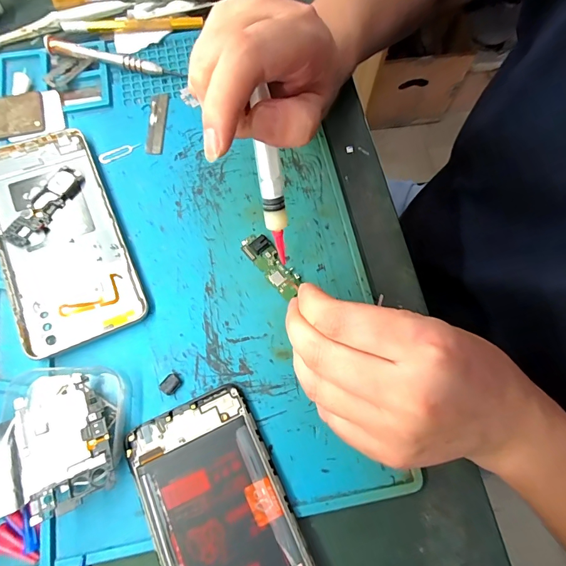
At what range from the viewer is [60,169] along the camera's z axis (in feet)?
0.864

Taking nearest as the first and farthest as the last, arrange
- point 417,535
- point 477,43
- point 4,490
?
1. point 4,490
2. point 417,535
3. point 477,43

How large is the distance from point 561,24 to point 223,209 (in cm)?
23.4

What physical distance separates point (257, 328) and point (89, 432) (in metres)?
0.112

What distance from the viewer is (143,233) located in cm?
25.5

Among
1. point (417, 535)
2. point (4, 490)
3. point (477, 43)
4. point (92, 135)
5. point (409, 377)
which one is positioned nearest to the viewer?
point (409, 377)

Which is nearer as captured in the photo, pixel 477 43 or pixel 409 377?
pixel 409 377

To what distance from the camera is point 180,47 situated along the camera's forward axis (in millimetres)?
313

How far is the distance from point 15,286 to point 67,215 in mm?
59

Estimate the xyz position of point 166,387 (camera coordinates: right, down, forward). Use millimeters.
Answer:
(-71, 64, 216)

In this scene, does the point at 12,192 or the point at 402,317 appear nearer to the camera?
the point at 402,317

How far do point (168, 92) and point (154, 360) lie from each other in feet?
0.705

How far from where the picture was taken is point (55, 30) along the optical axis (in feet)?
1.039

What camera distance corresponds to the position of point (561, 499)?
195 mm

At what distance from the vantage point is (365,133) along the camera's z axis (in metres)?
0.283

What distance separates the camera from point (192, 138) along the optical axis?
282 millimetres

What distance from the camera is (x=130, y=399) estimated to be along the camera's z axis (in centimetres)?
21.6

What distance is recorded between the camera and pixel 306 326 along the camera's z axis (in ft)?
0.603

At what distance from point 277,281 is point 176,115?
0.528 feet

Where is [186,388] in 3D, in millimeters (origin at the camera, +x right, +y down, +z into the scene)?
(-59, 65, 221)

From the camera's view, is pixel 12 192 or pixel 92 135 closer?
pixel 12 192

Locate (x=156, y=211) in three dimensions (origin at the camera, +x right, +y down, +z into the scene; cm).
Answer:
(-9.2, -5.2, 26.2)

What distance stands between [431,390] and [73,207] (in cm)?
25.8
